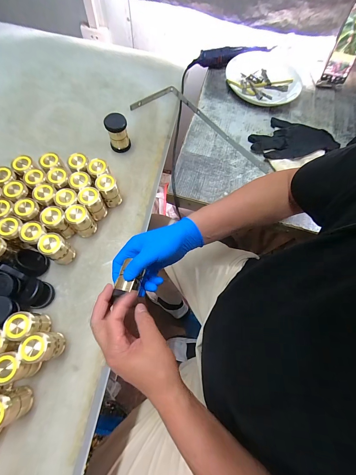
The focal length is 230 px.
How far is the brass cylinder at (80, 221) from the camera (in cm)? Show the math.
Edge pixels: (70, 206), (91, 235)
Real span across the view ≈ 6.6 cm
Span in pixels = sqrt((91 - 70)^2 + (235 - 206)^2) = 36 px
Distance from the camera = focal length * real span / span in pixels = 230 * 6.6 / 36 = 42.2 cm
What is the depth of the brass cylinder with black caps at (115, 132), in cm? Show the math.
Edge pixels: (112, 112), (124, 152)
Real span across the view ≈ 8.9 cm
Span in pixels = sqrt((124 - 112)^2 + (152 - 112)^2) = 42 px
Distance from the camera = focal length * real span / span in pixels = 230 * 8.9 / 42 = 48.7 cm
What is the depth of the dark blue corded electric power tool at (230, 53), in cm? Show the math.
Edge pixels: (196, 60), (274, 47)
Real span across the view ≈ 21.6 cm
Span in pixels = sqrt((274 - 196)^2 + (60 - 47)^2) = 79 px
Distance from the camera = focal length * real span / span in pixels = 230 * 21.6 / 79 = 62.9 cm
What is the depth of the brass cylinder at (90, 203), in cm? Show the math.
Edge pixels: (81, 189), (105, 216)
Real span across the view ≈ 6.9 cm
Span in pixels = sqrt((105 - 81)^2 + (216 - 189)^2) = 36 px
Distance from the camera = focal length * real span / span in pixels = 230 * 6.9 / 36 = 44.1 cm
